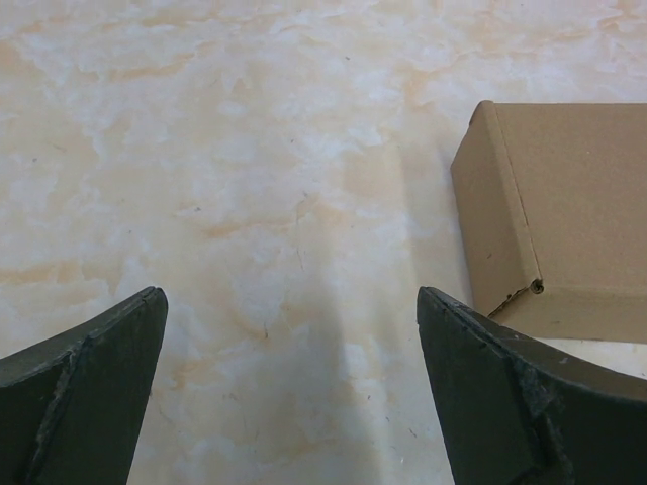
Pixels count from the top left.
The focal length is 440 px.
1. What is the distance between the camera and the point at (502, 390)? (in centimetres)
9.1 centimetres
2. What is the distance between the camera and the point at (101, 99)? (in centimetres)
26.1 centimetres
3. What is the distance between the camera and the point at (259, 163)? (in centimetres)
24.3 centimetres
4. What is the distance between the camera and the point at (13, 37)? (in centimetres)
28.5 centimetres
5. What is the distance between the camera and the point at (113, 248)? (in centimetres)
21.4 centimetres
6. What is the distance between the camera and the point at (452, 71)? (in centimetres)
28.4 centimetres
